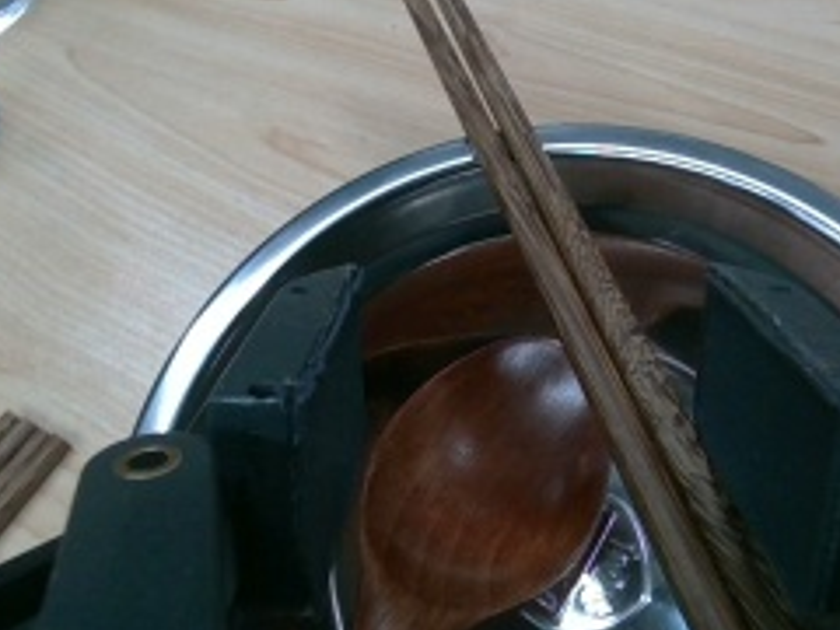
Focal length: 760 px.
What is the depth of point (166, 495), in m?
0.063
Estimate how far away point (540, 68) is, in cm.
22.5
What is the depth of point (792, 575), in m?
0.076
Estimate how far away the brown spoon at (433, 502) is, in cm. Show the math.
True size: about 3.9 cm
Edges: (382, 430), (507, 607)
Size in pixels = sqrt((507 - 382)^2 + (607 - 430)^2) = 217 px
Distance from the camera = focal length * true size / size in pixels = 760 * 3.9 / 217 = 13.7 cm
